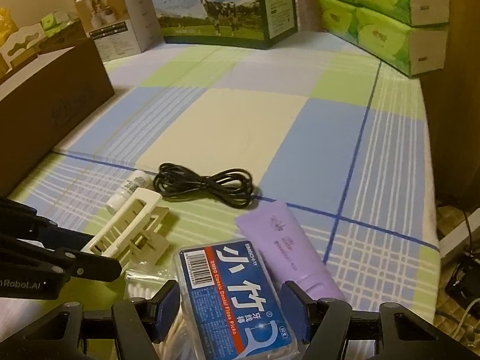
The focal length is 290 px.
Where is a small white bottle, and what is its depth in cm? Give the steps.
Location: (138, 179)
Edge pixels: (105, 206), (148, 174)
Size in pixels = √((148 − 105)² + (206 − 174)²) = 54 px
Physical size ≈ 5.0 cm
Depth = focal length × physical size / size in pixels = 290 × 5.0 / 54 = 26.9 cm
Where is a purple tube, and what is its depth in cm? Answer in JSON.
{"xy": [270, 226], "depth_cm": 21.7}
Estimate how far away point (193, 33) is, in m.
0.51
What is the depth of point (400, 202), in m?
0.22
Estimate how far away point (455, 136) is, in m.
0.51
